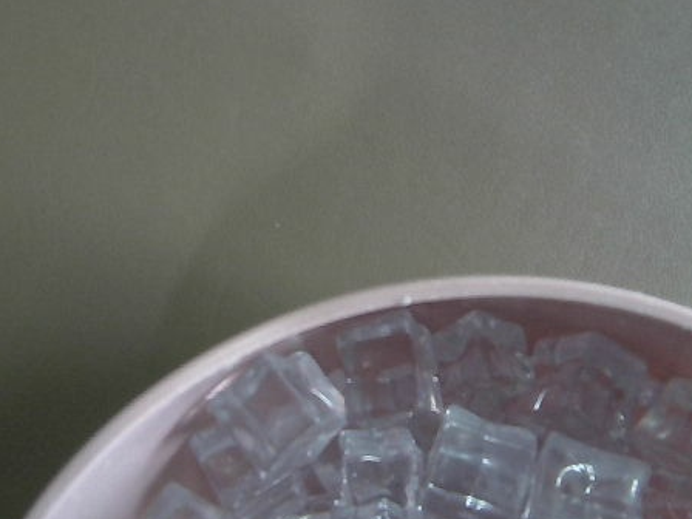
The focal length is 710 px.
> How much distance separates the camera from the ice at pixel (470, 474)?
17.2 cm.
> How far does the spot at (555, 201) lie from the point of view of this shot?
21.9 cm.
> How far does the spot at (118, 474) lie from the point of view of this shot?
15.3 cm.
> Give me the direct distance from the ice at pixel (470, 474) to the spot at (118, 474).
8.0 cm.
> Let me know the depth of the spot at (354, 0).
21.4 cm.
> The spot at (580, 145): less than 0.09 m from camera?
No.
